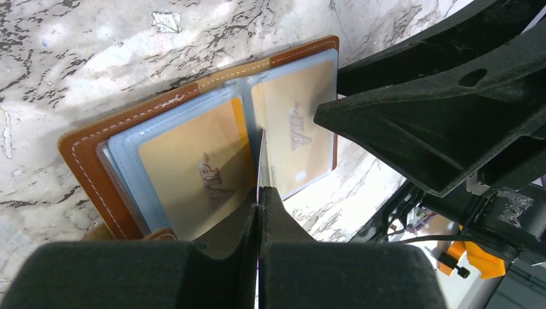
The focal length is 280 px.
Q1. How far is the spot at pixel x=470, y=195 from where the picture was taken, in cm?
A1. 34.3 centimetres.

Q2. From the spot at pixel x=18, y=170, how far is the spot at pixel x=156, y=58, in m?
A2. 0.065 metres.

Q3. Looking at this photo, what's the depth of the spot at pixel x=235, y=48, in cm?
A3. 13.6 centimetres.

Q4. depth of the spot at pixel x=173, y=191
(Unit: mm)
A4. 123 millimetres.

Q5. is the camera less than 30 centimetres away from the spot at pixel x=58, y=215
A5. Yep.

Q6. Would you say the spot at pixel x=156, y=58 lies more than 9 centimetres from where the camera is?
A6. Yep.

